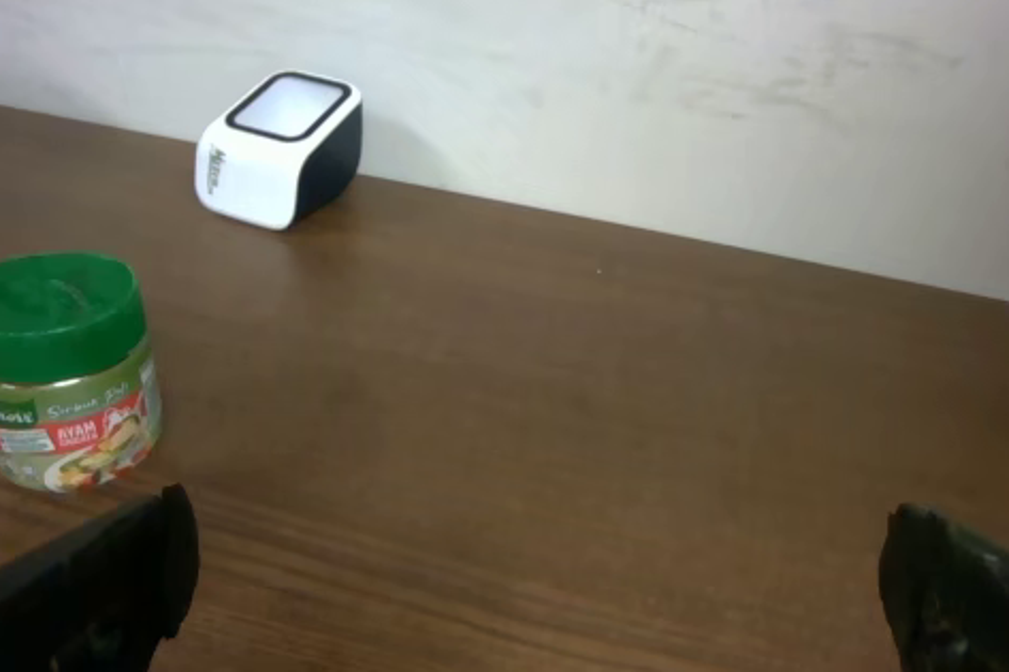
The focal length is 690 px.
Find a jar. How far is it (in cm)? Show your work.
Location: (45, 310)
Edges: (32, 257), (84, 485)
Size in pixels = sqrt((84 - 32)^2 + (485 - 257)^2) = 234 px
True size ≈ 9.9 cm
Depth = focal length * true size / size in pixels = 690 * 9.9 / 234 = 29.2 cm
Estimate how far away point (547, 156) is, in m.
0.616
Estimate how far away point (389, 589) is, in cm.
27.7
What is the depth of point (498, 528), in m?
0.311
